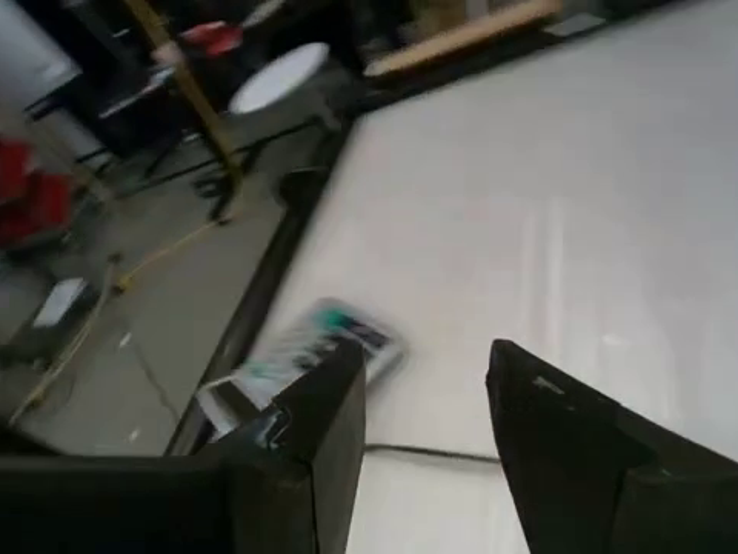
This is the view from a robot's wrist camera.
Operator: Camera-to-spot at (412, 422) range?
Robot: roughly 34.5 centimeters
Operator: What's the distance to the spot at (651, 194) from the camera position?
Robot: roughly 37.8 centimeters
Operator: Looking at this photo, is the spot at (457, 391) farther from the camera than the spot at (137, 236)? Reply YES or NO.
Robot: NO
